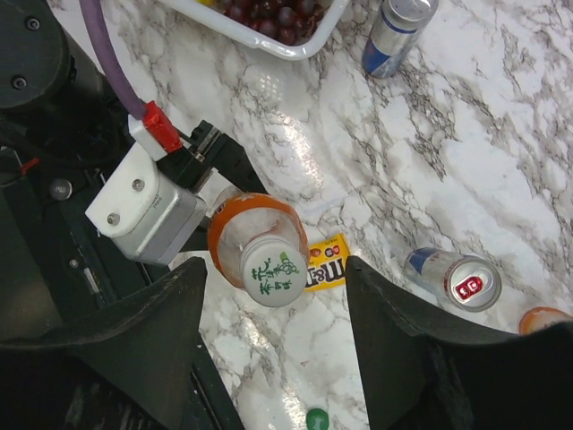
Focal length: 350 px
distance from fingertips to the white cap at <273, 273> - 7 millimeters
